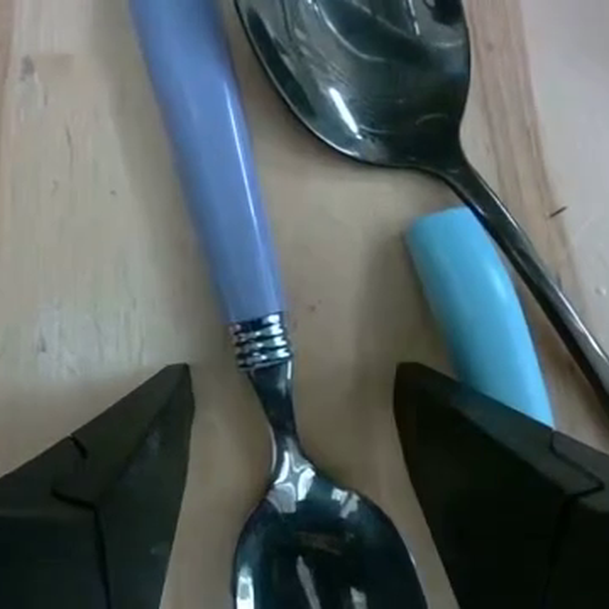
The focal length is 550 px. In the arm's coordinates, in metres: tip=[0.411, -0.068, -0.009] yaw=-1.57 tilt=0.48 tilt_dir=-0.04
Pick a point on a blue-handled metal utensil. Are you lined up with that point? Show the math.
Blue-handled metal utensil: at (323, 557)
Where the gripper would land: (305, 392)
Error right in the image: about 0.003 m
Error up in the image: about -0.029 m
Image right, in the arm's axes = (cos(yaw), sin(yaw)) = (cos(-1.57), sin(-1.57)) = (0.001, -1.000)
Image up, in the arm's axes = (-sin(yaw), cos(yaw)) = (1.000, 0.001)
Move = error right * image right + error up * image up = 0.003 * (0.001, -1.000) + (-0.029) * (1.000, 0.001) = (-0.029, -0.003) m
Goal = tip + move = (0.411, -0.068) + (-0.029, -0.003) = (0.382, -0.071) m
Distance to move = sqrt((-0.029)^2 + (-0.003)^2) = 0.029 m
Lined up (within 0.02 m)? 0.029 >= 0.02, so no
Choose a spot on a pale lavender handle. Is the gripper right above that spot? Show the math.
Pale lavender handle: at (180, 27)
Where the gripper would land: (305, 392)
Error right in the image: about -0.025 m
Error up in the image: about 0.071 m
Image right, in the arm's axes = (cos(yaw), sin(yaw)) = (cos(-1.57), sin(-1.57)) = (0.001, -1.000)
Image up, in the arm's axes = (-sin(yaw), cos(yaw)) = (1.000, 0.001)
Move = error right * image right + error up * image up = -0.025 * (0.001, -1.000) + 0.071 * (1.000, 0.001) = (0.071, 0.025) m
Goal = tip + move = (0.411, -0.068) + (0.071, 0.025) = (0.482, -0.043) m
Distance to move = sqrt(0.071^2 + 0.025^2) = 0.075 m
Lined up (within 0.02 m)? 0.075 >= 0.02, so no
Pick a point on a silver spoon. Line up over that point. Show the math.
Silver spoon: at (364, 58)
Where the gripper would land: (305, 392)
Error right in the image: about 0.010 m
Error up in the image: about 0.064 m
Image right, in the arm's axes = (cos(yaw), sin(yaw)) = (cos(-1.57), sin(-1.57)) = (0.001, -1.000)
Image up, in the arm's axes = (-sin(yaw), cos(yaw)) = (1.000, 0.001)
Move = error right * image right + error up * image up = 0.010 * (0.001, -1.000) + 0.064 * (1.000, 0.001) = (0.064, -0.010) m
Goal = tip + move = (0.411, -0.068) + (0.064, -0.010) = (0.475, -0.078) m
Distance to move = sqrt(0.064^2 + (-0.010)^2) = 0.065 m
Lined up already (within 0.02 m)? 0.065 >= 0.02, so no
